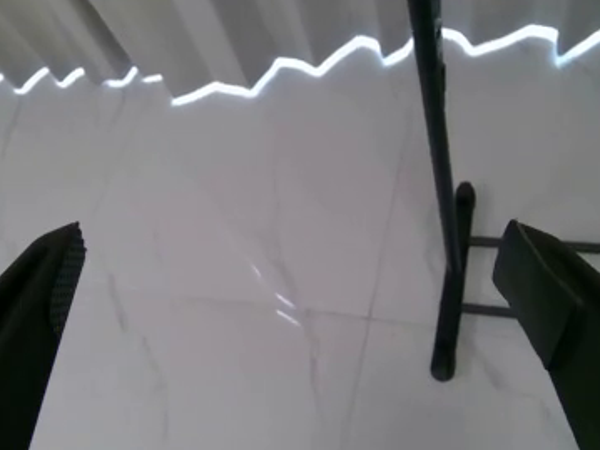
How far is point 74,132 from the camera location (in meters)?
1.460

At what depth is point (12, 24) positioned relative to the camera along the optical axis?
147.9cm

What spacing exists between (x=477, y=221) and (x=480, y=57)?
410 millimetres

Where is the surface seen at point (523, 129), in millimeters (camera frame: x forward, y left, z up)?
(1160, -452, 190)

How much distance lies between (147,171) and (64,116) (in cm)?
38.6

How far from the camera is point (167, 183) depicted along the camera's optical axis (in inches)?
50.77

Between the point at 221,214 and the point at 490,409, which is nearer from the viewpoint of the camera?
the point at 490,409

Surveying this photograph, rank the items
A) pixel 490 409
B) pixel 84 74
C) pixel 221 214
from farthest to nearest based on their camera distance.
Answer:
pixel 84 74
pixel 221 214
pixel 490 409

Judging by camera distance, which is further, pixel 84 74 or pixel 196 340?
pixel 84 74

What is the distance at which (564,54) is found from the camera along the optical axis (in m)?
1.214

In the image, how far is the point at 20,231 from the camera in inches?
52.08

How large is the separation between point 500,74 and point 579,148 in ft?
0.791

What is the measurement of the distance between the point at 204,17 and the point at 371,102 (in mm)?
422

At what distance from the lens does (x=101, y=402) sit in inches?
40.88

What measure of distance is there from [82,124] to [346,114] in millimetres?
731

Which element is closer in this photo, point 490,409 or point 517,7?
point 490,409

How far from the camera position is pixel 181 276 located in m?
1.148

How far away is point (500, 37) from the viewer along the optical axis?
1269 millimetres

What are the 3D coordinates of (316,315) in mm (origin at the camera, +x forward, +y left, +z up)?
(1039, -32, -174)

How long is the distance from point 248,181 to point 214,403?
49.8 centimetres

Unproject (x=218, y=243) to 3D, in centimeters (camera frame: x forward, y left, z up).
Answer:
(117.0, 17.6, -4.2)

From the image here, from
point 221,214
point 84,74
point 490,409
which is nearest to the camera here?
point 490,409

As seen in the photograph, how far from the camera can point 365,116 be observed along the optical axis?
1249 millimetres
